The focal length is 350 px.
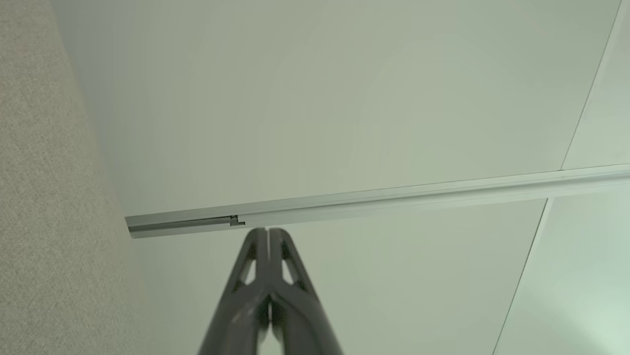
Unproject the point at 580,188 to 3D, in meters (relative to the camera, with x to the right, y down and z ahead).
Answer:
(0.645, 0.028, 0.900)

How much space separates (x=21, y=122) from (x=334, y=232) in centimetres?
67.9

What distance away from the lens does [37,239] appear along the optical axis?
22.1 cm

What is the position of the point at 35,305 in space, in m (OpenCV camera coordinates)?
(-0.190, 0.086, 0.205)

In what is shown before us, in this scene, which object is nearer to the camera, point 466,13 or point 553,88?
point 466,13

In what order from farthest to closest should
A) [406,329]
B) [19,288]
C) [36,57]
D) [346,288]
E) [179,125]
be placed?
[406,329]
[346,288]
[179,125]
[36,57]
[19,288]

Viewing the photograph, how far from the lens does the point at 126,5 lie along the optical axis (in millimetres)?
550

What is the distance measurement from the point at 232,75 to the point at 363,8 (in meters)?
0.253

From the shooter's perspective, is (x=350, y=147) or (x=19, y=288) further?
(x=350, y=147)

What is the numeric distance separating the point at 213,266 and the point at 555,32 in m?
0.855

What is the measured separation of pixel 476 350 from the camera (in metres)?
1.091

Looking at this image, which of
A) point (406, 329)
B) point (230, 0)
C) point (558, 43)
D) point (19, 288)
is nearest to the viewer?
point (19, 288)

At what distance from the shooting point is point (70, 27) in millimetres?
538

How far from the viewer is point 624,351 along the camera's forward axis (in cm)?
118.9

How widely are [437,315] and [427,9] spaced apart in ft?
2.588

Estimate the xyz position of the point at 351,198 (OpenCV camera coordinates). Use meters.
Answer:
(0.080, 0.049, 0.799)

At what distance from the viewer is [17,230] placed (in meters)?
0.202

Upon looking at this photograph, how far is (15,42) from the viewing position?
23.8cm

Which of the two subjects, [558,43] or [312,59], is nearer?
[312,59]

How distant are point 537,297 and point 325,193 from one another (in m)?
0.770

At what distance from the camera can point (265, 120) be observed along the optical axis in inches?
26.82

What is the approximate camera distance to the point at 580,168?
0.876m

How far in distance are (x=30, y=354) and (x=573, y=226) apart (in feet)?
3.812
